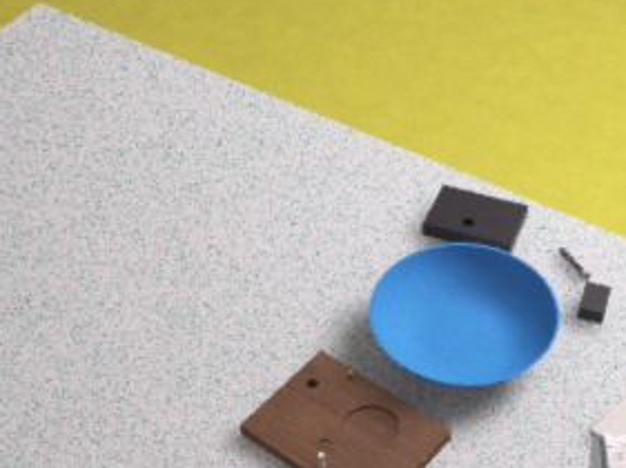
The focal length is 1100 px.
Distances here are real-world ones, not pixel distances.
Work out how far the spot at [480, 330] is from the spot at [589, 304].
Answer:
4.4 inches
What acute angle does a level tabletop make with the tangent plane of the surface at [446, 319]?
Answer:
0 deg
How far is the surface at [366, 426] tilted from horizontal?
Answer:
0 deg
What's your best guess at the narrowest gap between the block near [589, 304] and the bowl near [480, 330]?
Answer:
1.4 inches
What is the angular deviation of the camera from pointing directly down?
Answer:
46 deg
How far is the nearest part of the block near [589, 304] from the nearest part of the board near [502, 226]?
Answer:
3.4 inches
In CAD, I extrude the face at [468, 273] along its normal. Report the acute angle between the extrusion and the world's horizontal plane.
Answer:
49 deg
